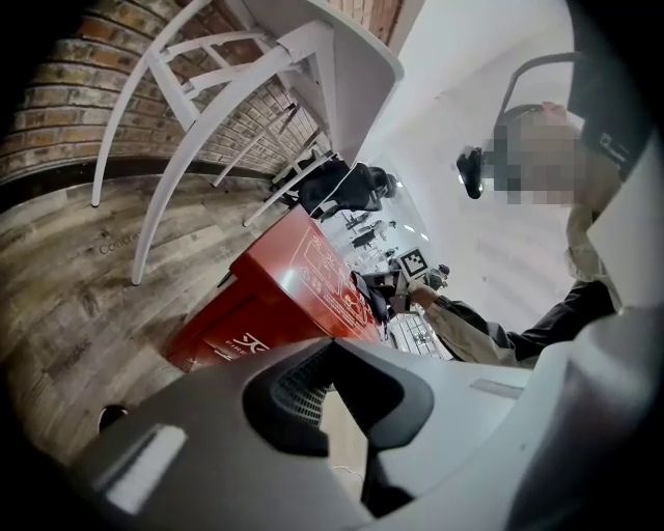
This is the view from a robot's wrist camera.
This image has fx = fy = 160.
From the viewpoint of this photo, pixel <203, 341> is 8.1 in away.
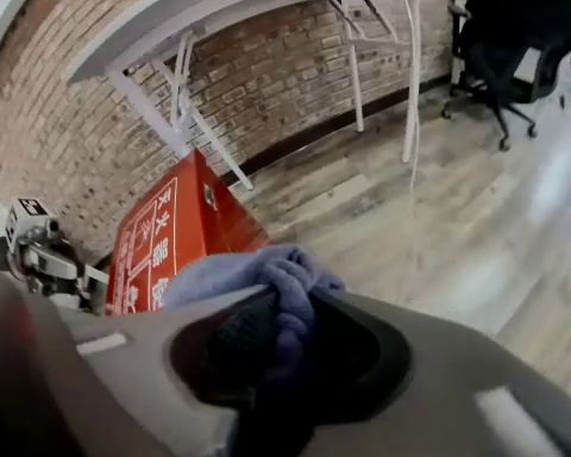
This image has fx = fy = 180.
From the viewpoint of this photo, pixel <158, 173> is 33.6 in away.
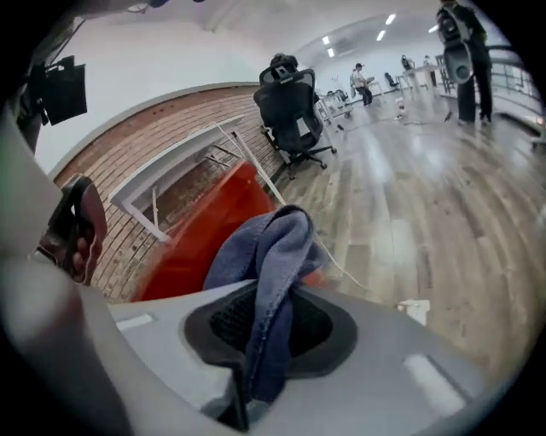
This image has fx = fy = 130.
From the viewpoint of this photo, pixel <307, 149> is 46.1 in away.
